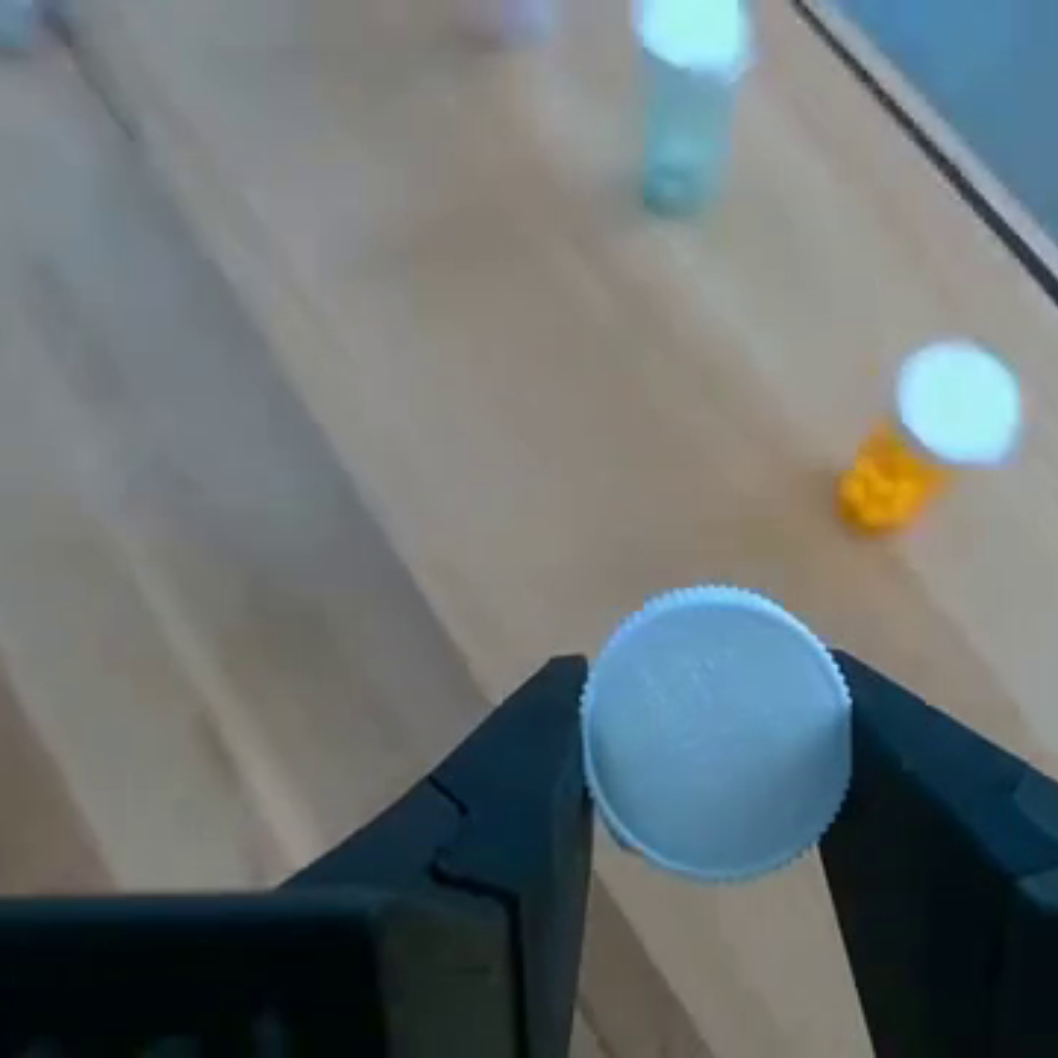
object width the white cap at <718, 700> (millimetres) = 24
